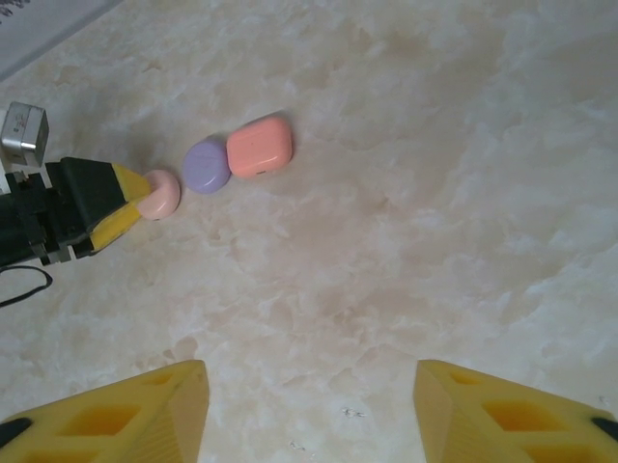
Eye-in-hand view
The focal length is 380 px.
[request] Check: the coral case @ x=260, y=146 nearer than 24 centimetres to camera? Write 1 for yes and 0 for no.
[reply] 0
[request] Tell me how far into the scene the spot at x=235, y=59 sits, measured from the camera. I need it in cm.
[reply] 37.1 centimetres
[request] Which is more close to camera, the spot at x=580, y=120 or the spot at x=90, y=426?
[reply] the spot at x=90, y=426
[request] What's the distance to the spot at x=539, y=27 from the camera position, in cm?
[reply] 26.2 centimetres
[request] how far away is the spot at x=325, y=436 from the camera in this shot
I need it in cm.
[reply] 27.6 centimetres
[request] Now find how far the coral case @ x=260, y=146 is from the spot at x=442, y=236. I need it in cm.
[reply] 16.2 centimetres
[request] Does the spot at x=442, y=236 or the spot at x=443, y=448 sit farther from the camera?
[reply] the spot at x=442, y=236
